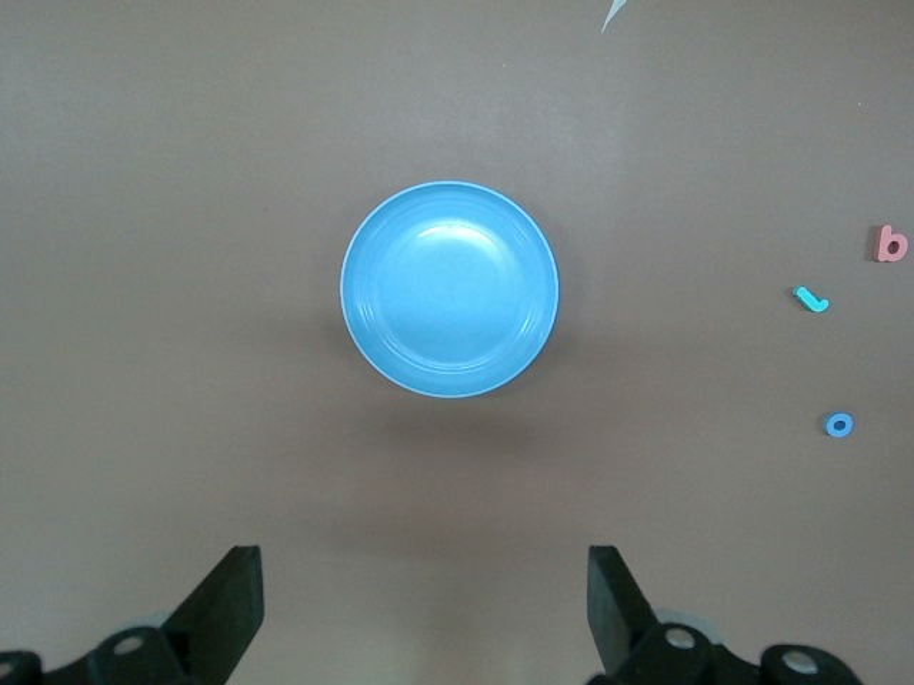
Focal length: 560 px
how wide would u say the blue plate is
19.7 centimeters.
